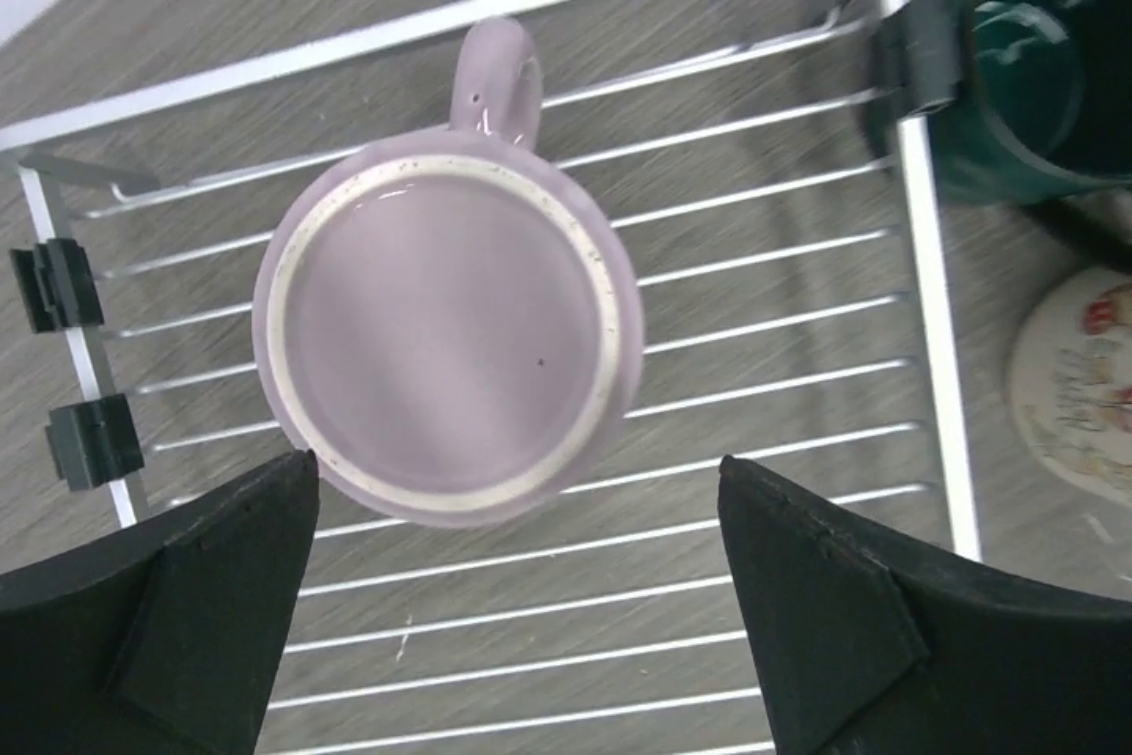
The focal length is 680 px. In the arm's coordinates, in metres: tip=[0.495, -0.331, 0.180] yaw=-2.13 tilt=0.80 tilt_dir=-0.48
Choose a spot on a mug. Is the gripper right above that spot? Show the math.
Mug: at (447, 313)
Spot straight below the gripper: (525, 446)
Offset right in the image ≈ -0.020 m
Offset up in the image ≈ 0.034 m
Image right, in the arm's axes = (cos(yaw), sin(yaw)) = (cos(-2.13), sin(-2.13)) = (-0.531, -0.848)
Image up, in the arm's axes = (-sin(yaw), cos(yaw)) = (0.848, -0.531)
Move = offset right * image right + offset up * image up = -0.020 * (-0.531, -0.848) + 0.034 * (0.848, -0.531) = (0.039, -0.001) m
Target = tip + move = (0.495, -0.331) + (0.039, -0.001) = (0.534, -0.332) m
Distance to move = sqrt(0.039^2 + (-0.001)^2) = 0.039 m
Lined up (within 0.02 m)? 0.039 >= 0.02, so no
